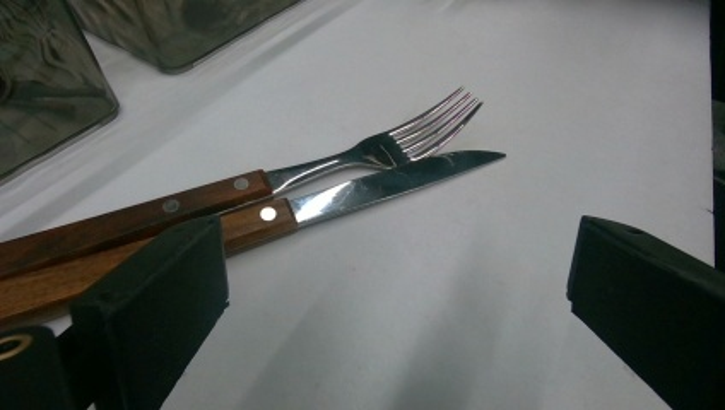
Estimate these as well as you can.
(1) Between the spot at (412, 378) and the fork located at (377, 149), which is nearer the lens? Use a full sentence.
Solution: Of the fork located at (377, 149) and the spot at (412, 378), the camera is closer to the spot at (412, 378).
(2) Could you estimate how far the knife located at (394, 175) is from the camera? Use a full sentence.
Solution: The image puts the knife located at (394, 175) at a depth of 16.8 cm.
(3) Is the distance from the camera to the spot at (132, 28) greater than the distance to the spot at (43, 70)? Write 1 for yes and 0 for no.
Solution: 1
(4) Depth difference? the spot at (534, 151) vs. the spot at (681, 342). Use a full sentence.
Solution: Seen from the camera, the spot at (534, 151) lies further off than the spot at (681, 342) by about 12.7 cm.
